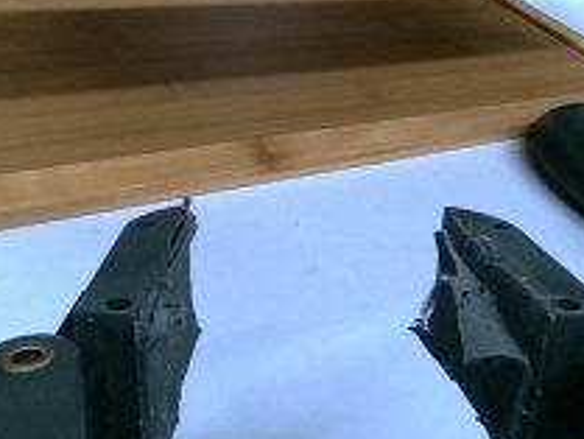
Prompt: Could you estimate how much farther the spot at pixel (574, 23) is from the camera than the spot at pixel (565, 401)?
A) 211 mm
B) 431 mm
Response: B

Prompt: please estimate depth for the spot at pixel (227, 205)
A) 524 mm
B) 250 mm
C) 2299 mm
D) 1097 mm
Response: B

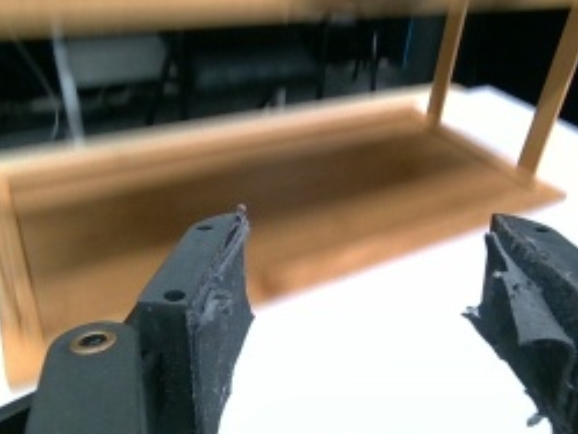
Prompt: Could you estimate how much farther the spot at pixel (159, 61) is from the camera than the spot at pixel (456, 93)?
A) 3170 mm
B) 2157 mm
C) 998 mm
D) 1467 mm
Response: C

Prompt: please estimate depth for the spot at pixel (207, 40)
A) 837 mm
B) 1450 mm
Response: B

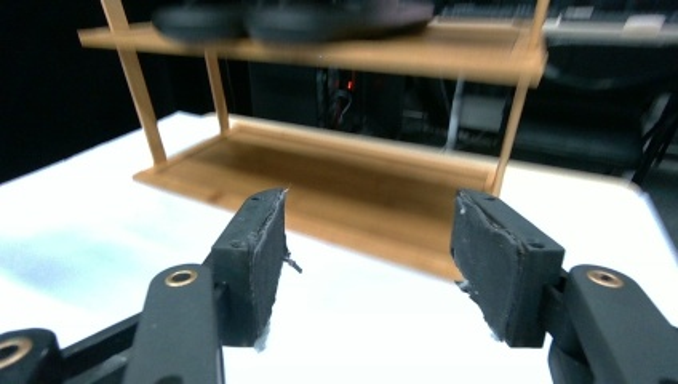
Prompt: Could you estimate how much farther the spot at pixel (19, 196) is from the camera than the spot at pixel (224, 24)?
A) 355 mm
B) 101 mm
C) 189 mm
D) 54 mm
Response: C

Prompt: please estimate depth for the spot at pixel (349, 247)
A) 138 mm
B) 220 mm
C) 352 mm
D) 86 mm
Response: C

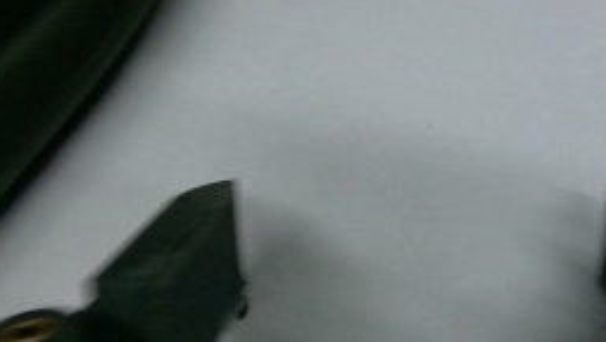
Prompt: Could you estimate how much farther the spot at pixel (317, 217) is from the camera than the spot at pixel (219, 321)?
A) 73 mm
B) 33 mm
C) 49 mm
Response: B

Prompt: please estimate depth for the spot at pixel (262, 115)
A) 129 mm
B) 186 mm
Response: A

